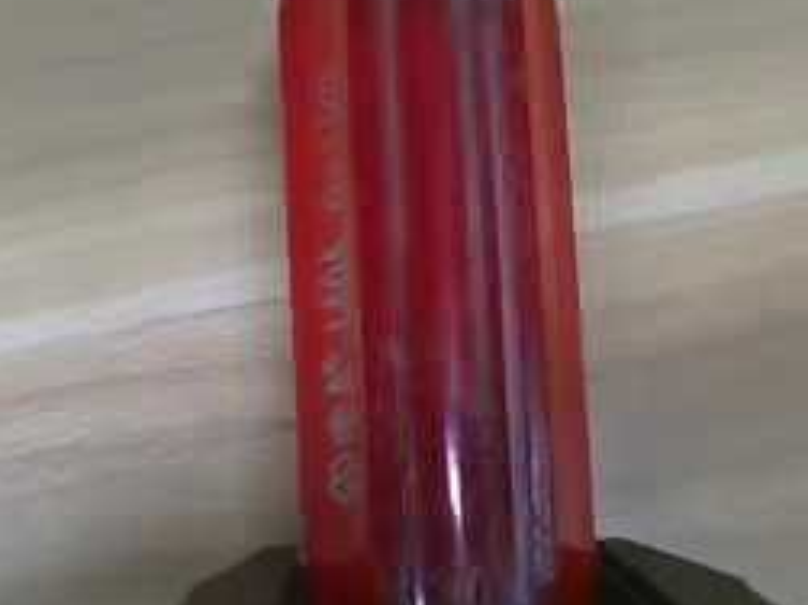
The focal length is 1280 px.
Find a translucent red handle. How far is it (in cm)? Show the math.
Location: (445, 461)
Endpoints: (304, 498), (587, 484)
Apparent size = sqrt((587 - 304)^2 + (498 - 484)^2) = 283 px
True size ≈ 2.1 cm
Distance = focal length * true size / apparent size = 1280 * 2.1 / 283 = 9.5 cm
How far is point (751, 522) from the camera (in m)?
0.12
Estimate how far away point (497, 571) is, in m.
0.09
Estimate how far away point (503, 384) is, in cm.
9.3
